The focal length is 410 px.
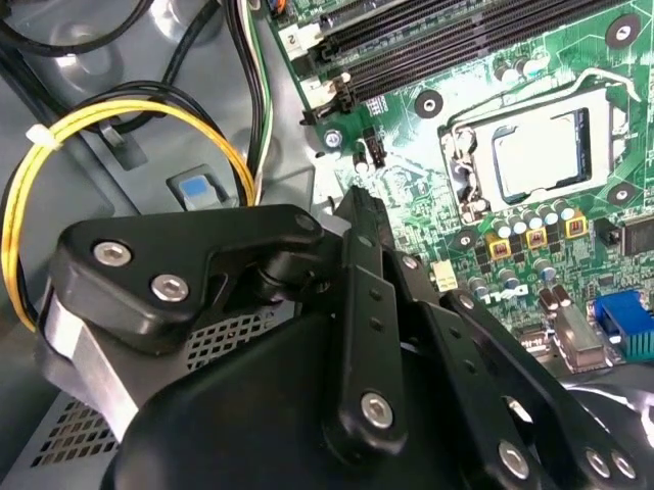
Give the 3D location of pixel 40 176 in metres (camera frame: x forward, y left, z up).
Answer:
(0.168, 0.120, 0.028)

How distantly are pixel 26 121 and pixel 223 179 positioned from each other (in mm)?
87

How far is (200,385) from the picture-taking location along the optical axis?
0.211ft

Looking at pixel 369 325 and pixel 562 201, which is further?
pixel 562 201

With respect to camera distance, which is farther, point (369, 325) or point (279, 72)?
point (279, 72)

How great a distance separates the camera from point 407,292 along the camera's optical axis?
0.375 feet

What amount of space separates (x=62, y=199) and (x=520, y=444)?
19.1 cm

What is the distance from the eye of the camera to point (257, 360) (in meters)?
0.07

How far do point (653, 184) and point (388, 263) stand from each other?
0.15 meters

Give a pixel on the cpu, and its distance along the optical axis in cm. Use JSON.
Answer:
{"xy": [540, 151], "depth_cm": 17.7}

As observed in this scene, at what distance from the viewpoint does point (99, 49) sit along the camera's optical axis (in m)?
0.17

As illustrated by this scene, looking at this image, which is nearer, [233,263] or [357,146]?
[233,263]

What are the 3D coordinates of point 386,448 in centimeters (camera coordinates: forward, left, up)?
(6.2, -0.9, -3.2)

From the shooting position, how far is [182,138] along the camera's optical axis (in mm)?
196

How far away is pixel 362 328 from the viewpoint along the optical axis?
0.08 meters

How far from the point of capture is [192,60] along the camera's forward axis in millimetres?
175

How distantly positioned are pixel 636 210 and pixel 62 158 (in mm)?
276

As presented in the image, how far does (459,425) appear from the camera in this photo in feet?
0.24
